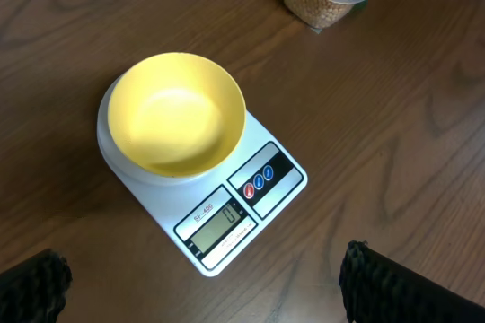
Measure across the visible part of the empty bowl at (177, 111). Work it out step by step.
Real size ~ 11.5 cm
Edge pixels: (130, 68), (222, 160)
Apparent size = sqrt((222 - 130)**2 + (160 - 68)**2) = 130 px
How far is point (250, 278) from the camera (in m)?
0.293
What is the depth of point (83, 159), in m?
0.318
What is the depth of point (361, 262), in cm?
8.8
